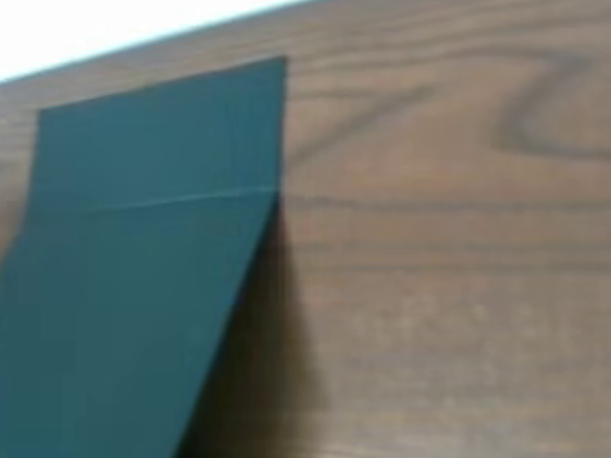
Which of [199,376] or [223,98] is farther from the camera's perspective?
[223,98]

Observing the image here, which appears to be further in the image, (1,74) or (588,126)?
(1,74)

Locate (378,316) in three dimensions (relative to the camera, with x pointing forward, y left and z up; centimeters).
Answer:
(33.4, -3.6, -4.2)

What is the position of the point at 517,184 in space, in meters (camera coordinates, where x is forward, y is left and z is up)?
(0.314, -0.096, 0.020)

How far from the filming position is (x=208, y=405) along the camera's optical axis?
37.4 cm

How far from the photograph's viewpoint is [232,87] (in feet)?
1.361

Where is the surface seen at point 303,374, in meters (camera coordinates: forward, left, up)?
(0.348, 0.001, -0.073)

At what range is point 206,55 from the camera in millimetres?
432

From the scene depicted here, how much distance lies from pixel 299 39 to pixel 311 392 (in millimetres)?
193

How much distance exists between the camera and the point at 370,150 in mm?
358

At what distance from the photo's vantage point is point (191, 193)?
1.352 ft

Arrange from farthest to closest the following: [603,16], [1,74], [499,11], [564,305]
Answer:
[1,74] > [499,11] > [603,16] > [564,305]

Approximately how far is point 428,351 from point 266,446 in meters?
0.099

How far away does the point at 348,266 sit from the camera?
1.144 feet

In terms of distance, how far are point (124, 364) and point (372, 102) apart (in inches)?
7.12

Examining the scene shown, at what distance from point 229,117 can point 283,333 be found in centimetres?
13.2

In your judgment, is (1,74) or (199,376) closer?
(199,376)

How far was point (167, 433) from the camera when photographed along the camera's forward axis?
0.994 ft

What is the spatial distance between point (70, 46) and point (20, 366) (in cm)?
22.0

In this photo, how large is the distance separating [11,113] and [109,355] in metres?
0.245

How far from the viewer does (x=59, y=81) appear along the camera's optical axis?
1.638 ft

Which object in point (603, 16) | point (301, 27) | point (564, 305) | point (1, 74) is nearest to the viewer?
point (564, 305)

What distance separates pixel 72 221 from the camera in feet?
1.488
